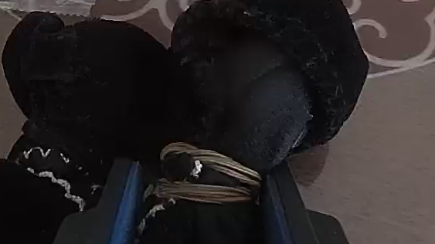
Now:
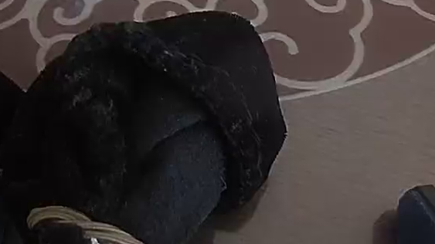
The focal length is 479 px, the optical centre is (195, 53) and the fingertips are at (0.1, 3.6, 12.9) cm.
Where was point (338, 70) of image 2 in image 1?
[418, 51]
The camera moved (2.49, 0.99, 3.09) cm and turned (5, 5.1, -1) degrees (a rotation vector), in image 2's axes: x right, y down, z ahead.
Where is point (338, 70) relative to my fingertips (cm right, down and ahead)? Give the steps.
Match in image 1: (418, 51)
Lens distortion: too large to triangulate
Estimated depth ≈ 14.2 cm
Right of the camera ≈ 4.4 cm
Down from the camera ≈ 0.5 cm
From the fingertips = (right, down, depth) - fingertips = (4.4, 0.5, 14.2) - (0.1, 3.6, 12.9) = (4.3, -3.1, 1.3) cm
Is that point where the fingertips would close? no
